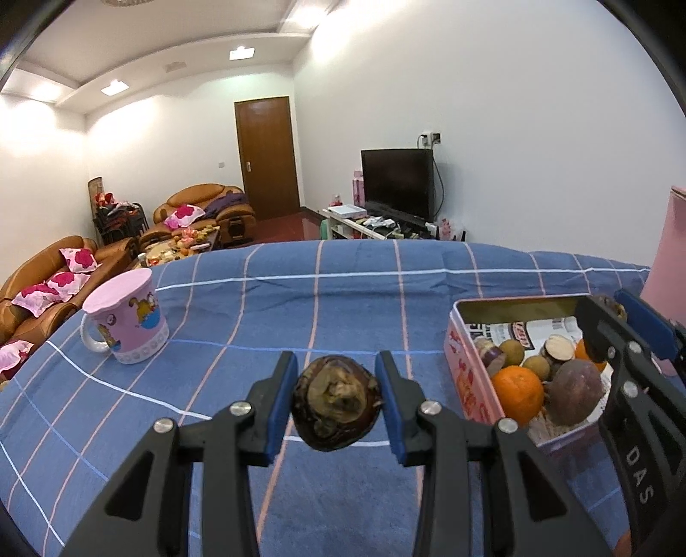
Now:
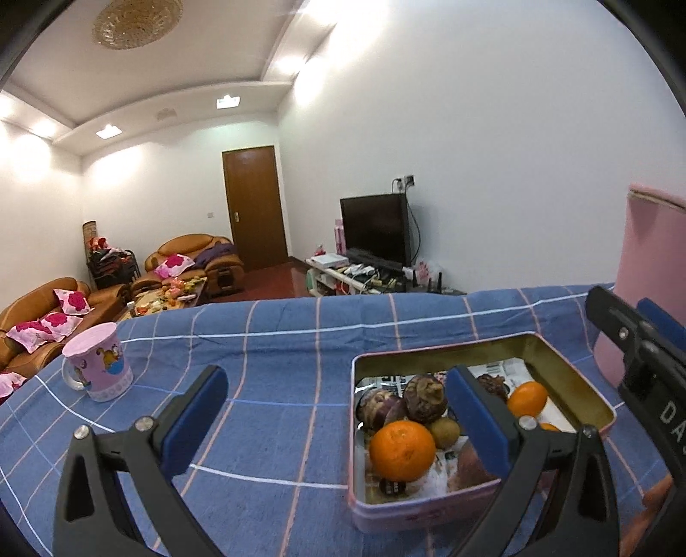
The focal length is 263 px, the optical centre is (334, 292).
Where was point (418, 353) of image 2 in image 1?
[511, 301]
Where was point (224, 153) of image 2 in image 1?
[236, 103]
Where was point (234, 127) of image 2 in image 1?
[247, 77]
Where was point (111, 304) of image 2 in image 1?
[119, 259]
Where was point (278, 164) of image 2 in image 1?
[292, 115]
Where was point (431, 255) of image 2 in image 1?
[454, 213]
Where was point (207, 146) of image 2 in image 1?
[218, 97]
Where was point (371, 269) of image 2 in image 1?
[392, 222]
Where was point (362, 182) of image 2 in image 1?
[384, 135]
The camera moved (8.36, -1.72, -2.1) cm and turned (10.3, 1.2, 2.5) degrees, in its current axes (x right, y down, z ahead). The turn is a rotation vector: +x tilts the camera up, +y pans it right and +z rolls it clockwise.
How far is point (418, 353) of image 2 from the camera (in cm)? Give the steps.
Same point in image 1: (511, 301)
Lens distortion: too large to triangulate
Depth by eye: about 23.3 cm
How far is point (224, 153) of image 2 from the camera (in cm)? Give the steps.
Same point in image 1: (236, 103)
Lens distortion: too large to triangulate
Depth by eye: about 360.0 cm
